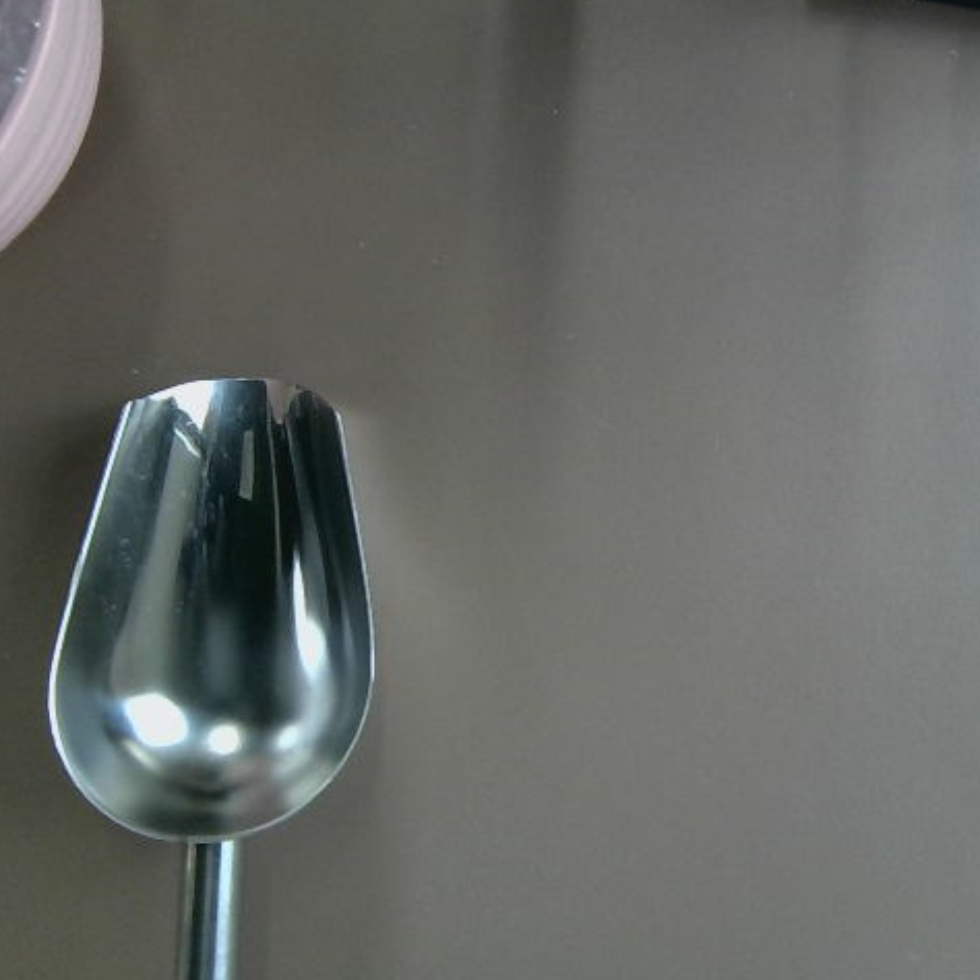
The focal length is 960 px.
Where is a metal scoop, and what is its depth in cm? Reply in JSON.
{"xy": [213, 664], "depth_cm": 31.0}
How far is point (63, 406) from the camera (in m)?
0.334
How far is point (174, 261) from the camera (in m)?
0.337
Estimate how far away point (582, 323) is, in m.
0.350
